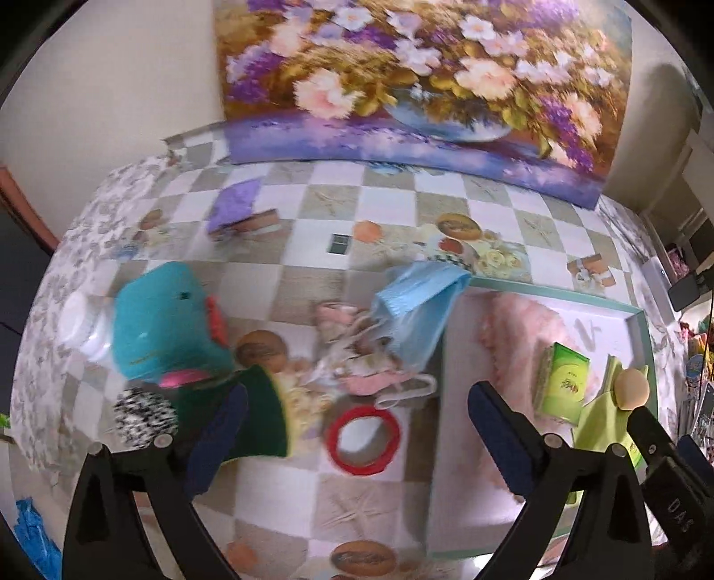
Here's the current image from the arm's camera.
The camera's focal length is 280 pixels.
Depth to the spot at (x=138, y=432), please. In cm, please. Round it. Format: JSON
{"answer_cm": 16}
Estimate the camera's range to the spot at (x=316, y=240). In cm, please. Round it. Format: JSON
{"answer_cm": 28}
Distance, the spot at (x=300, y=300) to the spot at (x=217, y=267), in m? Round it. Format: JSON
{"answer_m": 0.11}
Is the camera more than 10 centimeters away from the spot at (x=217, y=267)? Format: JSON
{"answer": true}
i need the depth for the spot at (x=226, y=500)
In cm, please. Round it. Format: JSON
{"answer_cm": 17}
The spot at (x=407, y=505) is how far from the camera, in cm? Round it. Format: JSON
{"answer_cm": 17}
